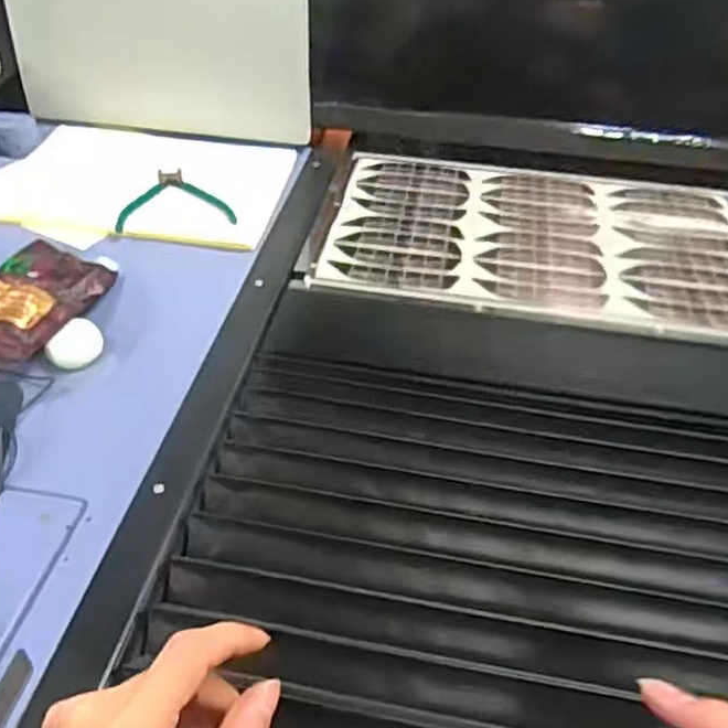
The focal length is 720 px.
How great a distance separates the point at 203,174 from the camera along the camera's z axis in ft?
2.84

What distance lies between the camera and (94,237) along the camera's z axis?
0.79 meters

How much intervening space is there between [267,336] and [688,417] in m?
0.36

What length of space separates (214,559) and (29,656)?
0.410ft

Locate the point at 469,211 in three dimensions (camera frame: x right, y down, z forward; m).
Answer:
(0.118, -0.169, 0.849)

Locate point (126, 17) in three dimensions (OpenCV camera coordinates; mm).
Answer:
(-287, -410, 914)

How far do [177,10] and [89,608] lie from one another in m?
0.75

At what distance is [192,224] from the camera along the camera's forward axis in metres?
0.78

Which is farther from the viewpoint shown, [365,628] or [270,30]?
[270,30]

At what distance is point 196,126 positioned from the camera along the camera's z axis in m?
0.96

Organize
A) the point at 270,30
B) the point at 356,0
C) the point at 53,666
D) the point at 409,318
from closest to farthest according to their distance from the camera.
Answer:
the point at 53,666 < the point at 409,318 < the point at 270,30 < the point at 356,0

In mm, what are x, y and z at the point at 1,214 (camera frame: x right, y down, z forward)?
(-395, -159, 793)

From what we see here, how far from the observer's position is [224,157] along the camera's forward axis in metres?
0.91

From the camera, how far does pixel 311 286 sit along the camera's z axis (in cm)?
71.5

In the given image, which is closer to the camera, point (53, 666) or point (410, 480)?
point (53, 666)

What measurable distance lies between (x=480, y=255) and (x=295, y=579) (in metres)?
0.44

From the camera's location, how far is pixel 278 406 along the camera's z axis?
1.932 feet

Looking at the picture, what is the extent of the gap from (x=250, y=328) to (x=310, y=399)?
0.10m

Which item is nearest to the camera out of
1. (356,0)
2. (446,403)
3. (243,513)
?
(243,513)

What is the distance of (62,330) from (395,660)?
42.9cm

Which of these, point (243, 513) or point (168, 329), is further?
point (168, 329)

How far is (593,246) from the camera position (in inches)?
31.25

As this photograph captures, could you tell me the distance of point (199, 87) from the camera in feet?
3.10
